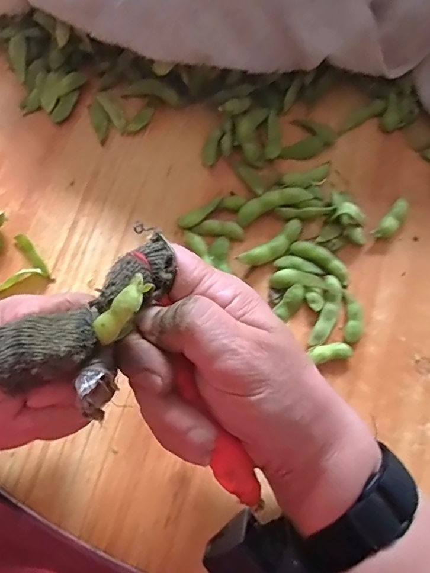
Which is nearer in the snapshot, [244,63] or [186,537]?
[186,537]

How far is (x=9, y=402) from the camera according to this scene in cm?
18.7

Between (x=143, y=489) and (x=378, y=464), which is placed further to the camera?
(x=143, y=489)

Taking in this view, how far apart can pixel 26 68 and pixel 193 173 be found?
0.530 ft

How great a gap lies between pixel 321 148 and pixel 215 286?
18.7 centimetres

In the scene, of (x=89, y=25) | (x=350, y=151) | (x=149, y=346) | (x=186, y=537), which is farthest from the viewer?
(x=350, y=151)

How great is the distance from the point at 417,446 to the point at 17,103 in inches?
15.33

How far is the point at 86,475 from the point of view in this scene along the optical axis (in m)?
0.270

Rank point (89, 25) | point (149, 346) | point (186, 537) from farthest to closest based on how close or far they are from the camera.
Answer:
point (89, 25)
point (186, 537)
point (149, 346)

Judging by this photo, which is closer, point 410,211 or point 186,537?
point 186,537

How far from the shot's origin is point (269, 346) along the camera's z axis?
181 mm

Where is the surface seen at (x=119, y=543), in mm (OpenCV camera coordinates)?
(-59, 158, 260)

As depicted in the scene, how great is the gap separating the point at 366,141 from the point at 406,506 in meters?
0.255

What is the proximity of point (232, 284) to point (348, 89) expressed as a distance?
0.230m

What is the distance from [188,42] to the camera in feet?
0.911

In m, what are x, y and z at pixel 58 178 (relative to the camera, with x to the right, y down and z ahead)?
(-0.120, -0.083, 0.324)

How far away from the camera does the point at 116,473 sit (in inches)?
10.66

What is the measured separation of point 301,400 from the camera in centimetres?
18.6

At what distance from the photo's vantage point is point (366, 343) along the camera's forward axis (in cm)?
29.2

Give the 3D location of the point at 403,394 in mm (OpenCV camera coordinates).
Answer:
(126, 72, 282)

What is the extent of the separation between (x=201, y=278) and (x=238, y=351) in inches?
1.59

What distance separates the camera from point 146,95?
0.341 metres

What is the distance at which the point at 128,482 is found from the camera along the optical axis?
26.9cm
